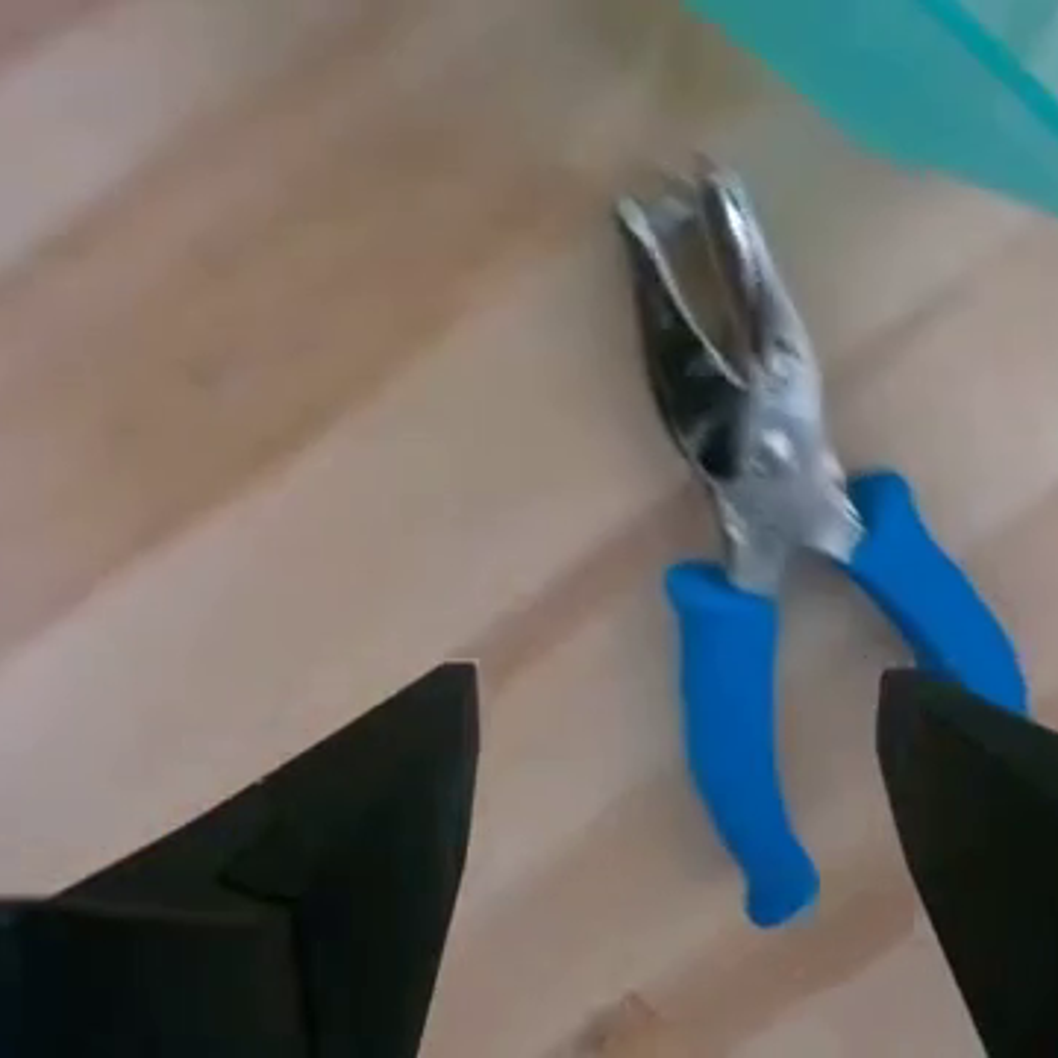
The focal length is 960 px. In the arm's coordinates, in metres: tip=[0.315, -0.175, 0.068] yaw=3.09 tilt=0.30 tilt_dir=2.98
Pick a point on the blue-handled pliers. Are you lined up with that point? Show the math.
Blue-handled pliers: pixel (730, 683)
Where the gripper would land: (558, 535)
Offset right in the image ≈ 0.028 m
Offset up in the image ≈ -0.028 m
Image right, in the arm's axes = (cos(yaw), sin(yaw)) = (cos(3.09), sin(3.09)) = (-0.999, 0.052)
Image up, in the arm's axes = (-sin(yaw), cos(yaw)) = (-0.052, -0.999)
Move = offset right × image right + offset up × image up = 0.028 × (-0.999, 0.052) + (-0.028) × (-0.052, -0.999) = (-0.027, 0.029) m
New position = tip + move = (0.315, -0.175) + (-0.027, 0.029) = (0.288, -0.146) m
Distance to move = √((-0.027)² + 0.029²) = 0.040 m
Lined up (within 0.02 m)? 0.040 ≥ 0.02, so no
